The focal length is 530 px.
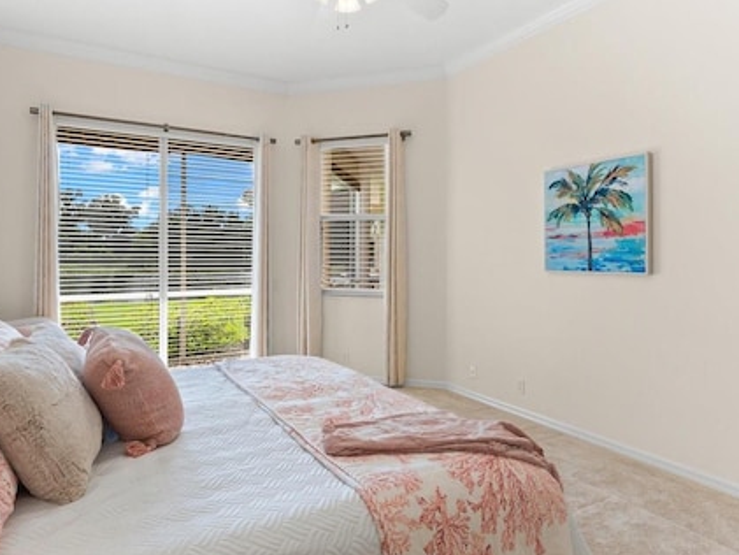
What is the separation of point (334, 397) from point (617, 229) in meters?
2.08

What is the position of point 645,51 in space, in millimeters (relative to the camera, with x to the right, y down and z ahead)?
(1635, -1340, 3089)

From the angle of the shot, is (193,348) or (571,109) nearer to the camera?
(571,109)

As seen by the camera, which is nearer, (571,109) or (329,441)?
(329,441)

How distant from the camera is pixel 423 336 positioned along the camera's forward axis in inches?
192

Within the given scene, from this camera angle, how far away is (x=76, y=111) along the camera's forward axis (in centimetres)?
412

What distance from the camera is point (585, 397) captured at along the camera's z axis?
3.52 m

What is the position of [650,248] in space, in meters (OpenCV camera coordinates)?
(1.65, -0.17, 3.09)

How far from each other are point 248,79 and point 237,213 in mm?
1229

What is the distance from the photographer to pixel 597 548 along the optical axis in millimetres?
2230

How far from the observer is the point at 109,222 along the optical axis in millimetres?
4308

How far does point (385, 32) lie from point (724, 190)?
2.52m

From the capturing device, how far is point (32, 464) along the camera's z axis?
136 cm

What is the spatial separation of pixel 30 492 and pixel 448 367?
12.4 feet

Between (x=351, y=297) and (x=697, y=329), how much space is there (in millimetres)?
2884

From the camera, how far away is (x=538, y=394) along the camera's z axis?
12.7 ft

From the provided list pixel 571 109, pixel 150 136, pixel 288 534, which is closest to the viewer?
pixel 288 534

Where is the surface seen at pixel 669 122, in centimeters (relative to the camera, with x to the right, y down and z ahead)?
(170, -88, 297)

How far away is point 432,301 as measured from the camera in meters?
4.84

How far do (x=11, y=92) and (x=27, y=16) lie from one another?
603 mm

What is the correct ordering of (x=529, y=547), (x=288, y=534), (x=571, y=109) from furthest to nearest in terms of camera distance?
1. (x=571, y=109)
2. (x=529, y=547)
3. (x=288, y=534)

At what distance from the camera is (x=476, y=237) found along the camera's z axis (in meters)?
4.43
